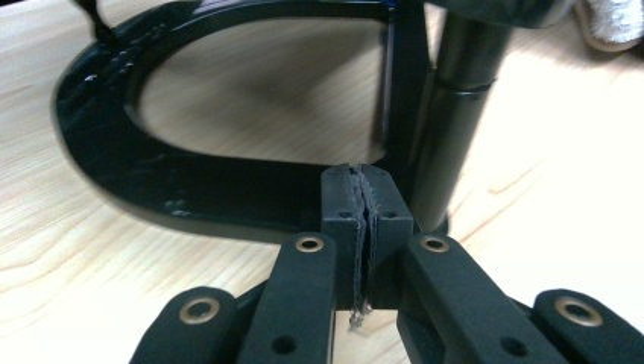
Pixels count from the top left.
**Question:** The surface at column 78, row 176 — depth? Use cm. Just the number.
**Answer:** 17.4

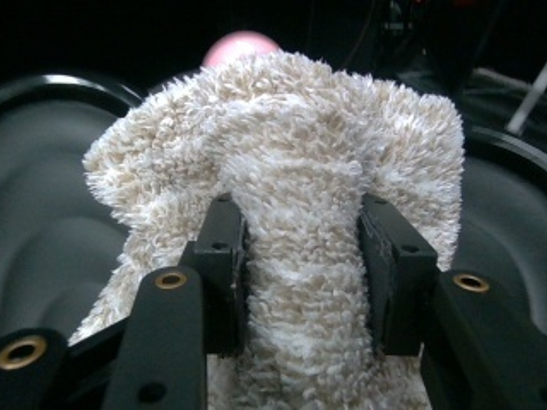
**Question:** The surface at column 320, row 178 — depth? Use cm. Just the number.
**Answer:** 10.1

